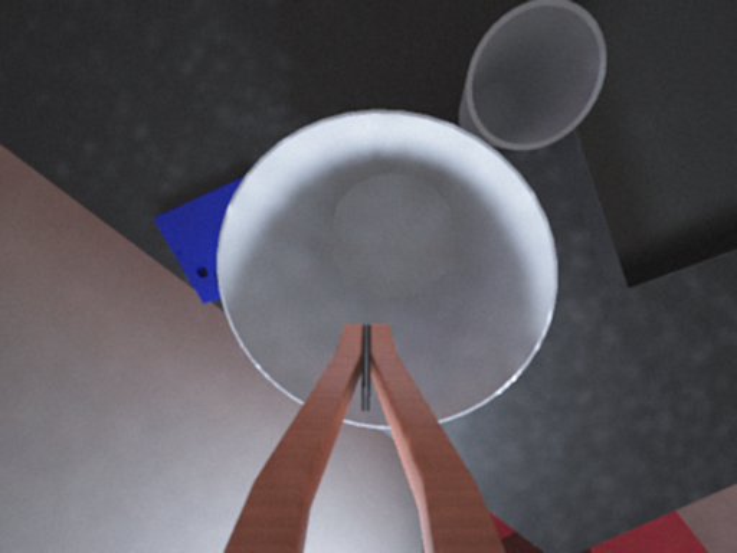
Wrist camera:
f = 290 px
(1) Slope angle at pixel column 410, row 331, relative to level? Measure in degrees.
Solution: 78°
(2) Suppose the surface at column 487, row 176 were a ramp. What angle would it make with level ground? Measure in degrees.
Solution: 83°
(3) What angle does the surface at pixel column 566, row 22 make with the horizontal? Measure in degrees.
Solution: 84°
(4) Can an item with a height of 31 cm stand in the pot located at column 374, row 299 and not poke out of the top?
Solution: no
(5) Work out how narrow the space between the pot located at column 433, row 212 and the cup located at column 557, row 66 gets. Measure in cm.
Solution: 2 cm
